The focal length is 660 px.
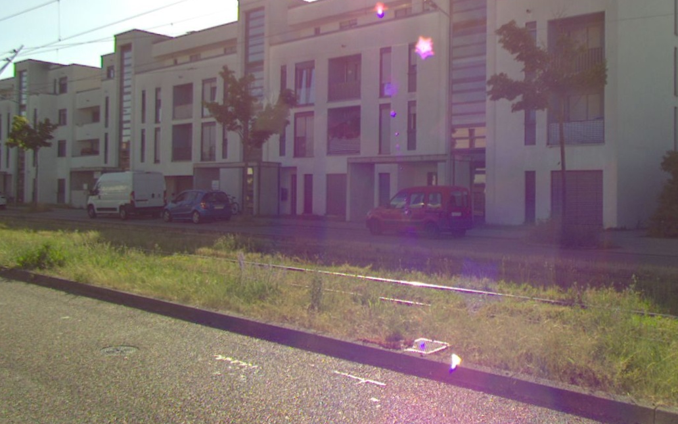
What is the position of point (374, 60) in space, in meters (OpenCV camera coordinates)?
(1.88, -7.56, 33.32)

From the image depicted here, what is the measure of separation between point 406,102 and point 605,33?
1024cm

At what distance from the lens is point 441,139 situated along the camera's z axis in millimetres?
30267

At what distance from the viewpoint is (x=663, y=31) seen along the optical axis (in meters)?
28.3

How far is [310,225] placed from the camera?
30.0m

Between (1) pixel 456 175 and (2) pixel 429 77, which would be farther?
(2) pixel 429 77

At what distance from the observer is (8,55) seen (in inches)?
1151

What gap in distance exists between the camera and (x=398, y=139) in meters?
32.2

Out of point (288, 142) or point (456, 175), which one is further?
point (288, 142)

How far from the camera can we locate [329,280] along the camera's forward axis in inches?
443

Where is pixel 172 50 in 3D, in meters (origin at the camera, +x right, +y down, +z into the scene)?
(-12.22, -11.65, 49.15)

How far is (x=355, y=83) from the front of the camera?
3630cm

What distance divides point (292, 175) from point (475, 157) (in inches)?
483

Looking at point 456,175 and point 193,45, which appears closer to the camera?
point 456,175

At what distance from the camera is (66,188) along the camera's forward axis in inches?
2404

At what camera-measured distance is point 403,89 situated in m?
32.0

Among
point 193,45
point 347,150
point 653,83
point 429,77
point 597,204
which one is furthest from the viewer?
point 193,45

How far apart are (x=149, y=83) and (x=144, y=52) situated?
11.5ft

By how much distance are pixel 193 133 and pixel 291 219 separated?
14.4 metres

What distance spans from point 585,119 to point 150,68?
115ft

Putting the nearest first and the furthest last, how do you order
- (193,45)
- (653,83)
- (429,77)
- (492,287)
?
1. (492,287)
2. (653,83)
3. (429,77)
4. (193,45)

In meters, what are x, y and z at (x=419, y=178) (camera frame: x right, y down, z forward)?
(4.14, -1.66, 33.06)

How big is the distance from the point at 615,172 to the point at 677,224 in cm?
407
